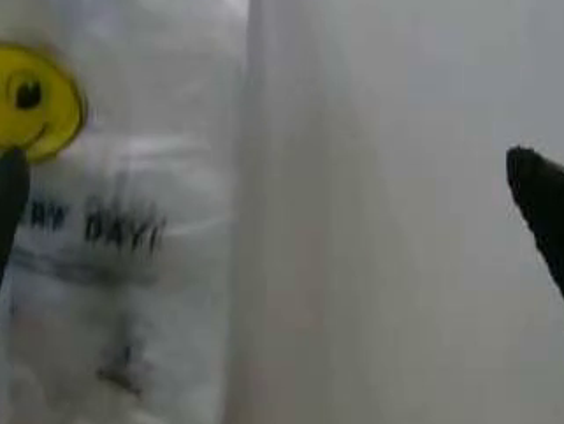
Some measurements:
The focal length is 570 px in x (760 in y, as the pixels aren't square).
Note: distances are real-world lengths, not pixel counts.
1. The spot at 57,212 to the spot at 69,187, how far? Don't use digits.
sixteen millimetres
2. Give the depth of the spot at 357,273 relative to the camera. Don't use digits.
three hundred eighty-eight millimetres
3. How far off is the spot at 369,287 from the spot at 357,273? Don't use digits.
ten millimetres
4. What is the depth value of the spot at 69,187? Don't use digits.
three hundred fifty-four millimetres
5. What distance is the spot at 369,287 from the camera at? Don't use digits.
three hundred eighty-nine millimetres
6. Give me the depth of the spot at 282,366. Don't use digits.
four hundred six millimetres
7. the spot at 252,285 further than 800 millimetres from cam
(Y/N)
N
8. i need the depth for the spot at 44,261
Don't use digits.
three hundred sixty-seven millimetres
